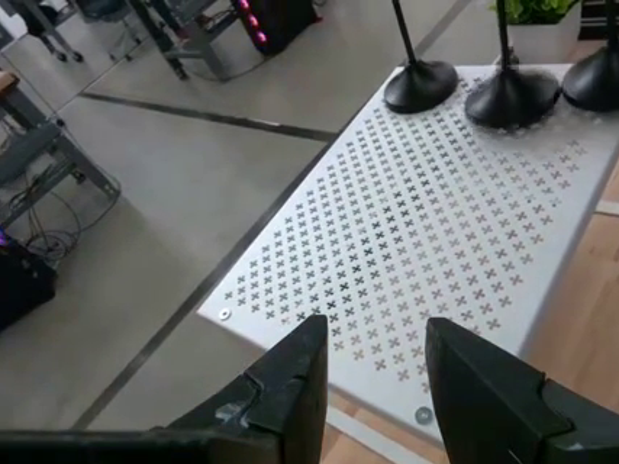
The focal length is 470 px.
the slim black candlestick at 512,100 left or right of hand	right
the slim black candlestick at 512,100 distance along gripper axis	28.3 centimetres
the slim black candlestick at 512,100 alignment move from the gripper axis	right 12.3 centimetres and up 5.1 centimetres
